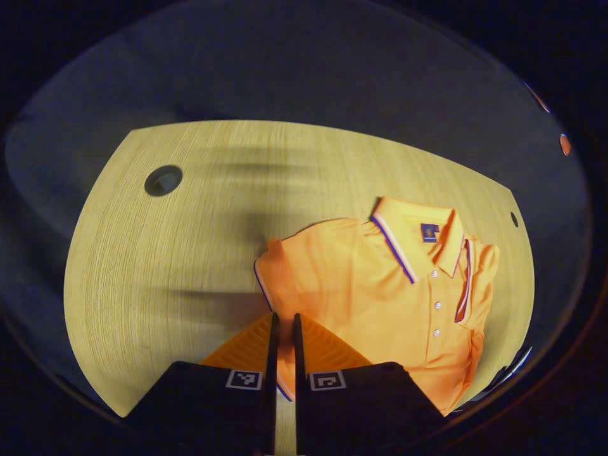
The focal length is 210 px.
- 3D dist the spot at [425, 140] to the spot at [356, 240]: 0.306 meters
- the spot at [457, 233] depth estimate: 0.250 meters
- depth reading for the spot at [356, 240]: 0.229 meters
- the spot at [425, 140] compared to the spot at [337, 209], nearer: the spot at [337, 209]
- the spot at [410, 255] observed depth: 0.229 meters
- viewer distance to the spot at [423, 302]: 0.211 meters
- direct distance the spot at [337, 209]–the spot at [423, 302]: 0.178 meters
- measured distance the spot at [410, 255] to the spot at [186, 102]: 0.419 meters
